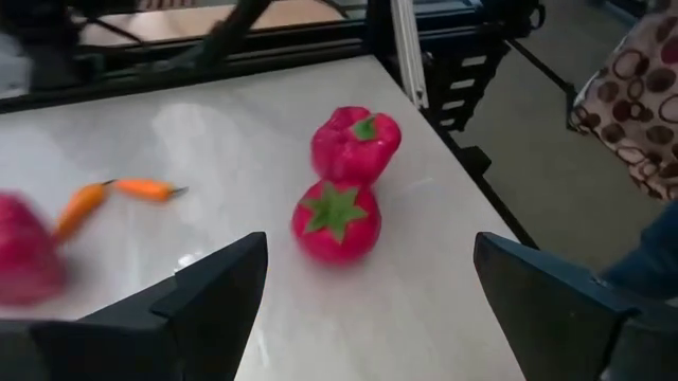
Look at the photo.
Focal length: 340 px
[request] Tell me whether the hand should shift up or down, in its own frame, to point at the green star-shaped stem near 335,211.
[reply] Move the gripper down.
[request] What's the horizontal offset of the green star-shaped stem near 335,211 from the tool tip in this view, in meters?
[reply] About 0.015 m left, I think.
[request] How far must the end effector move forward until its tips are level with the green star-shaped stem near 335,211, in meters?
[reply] Something like 0.124 m.
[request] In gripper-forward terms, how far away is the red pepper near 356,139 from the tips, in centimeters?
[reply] 17.5 cm in the pointing direction.
